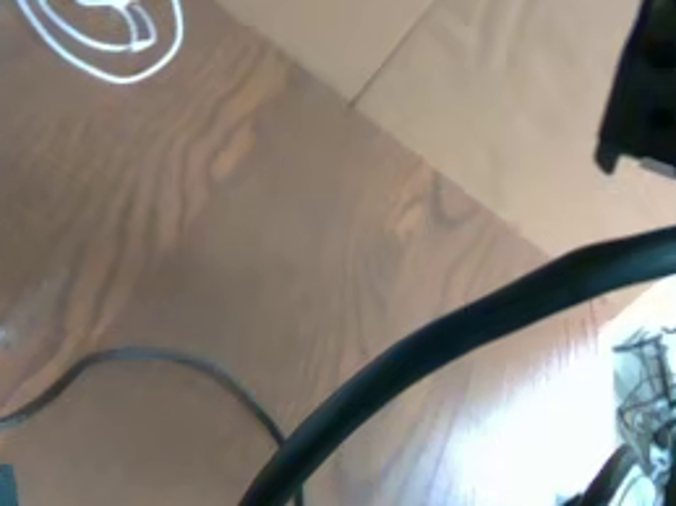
How far is the spot at <61, 82> from where the picture was taken?
Answer: roughly 69.6 centimeters
Nearer to camera: the spot at <129, 478>, or the spot at <625, 319>?
Answer: the spot at <129, 478>
What is the depth value of the spot at <499, 230>?
Answer: roughly 97.1 centimeters
the spot at <612, 43> further than 40 centimeters from cam
Answer: yes
How far does the spot at <236, 376> lie from the point of view of this shot?
Answer: roughly 59.7 centimeters
Quick one: depth of the spot at <63, 3>?
Answer: roughly 76.5 centimeters
What's the spatial distance between the spot at <625, 319> and the spot at <129, 478>?
Answer: roughly 69.2 centimeters
How far from the spot at <612, 43> is the spot at <236, 376>?
Answer: roughly 52.2 centimeters
